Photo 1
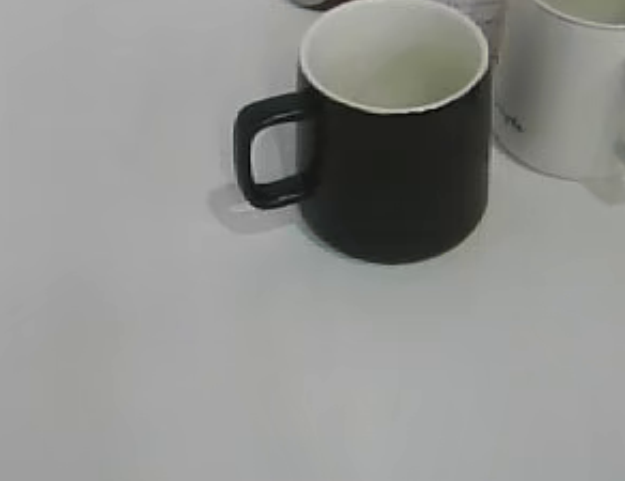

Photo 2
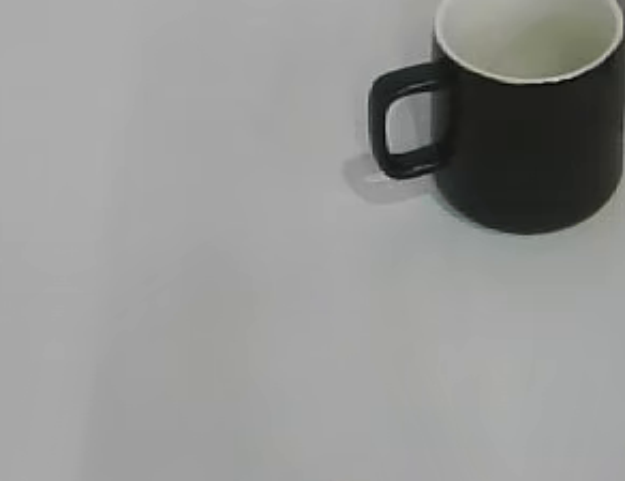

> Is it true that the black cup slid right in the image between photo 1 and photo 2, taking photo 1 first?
yes
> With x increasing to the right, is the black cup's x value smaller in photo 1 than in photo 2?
yes
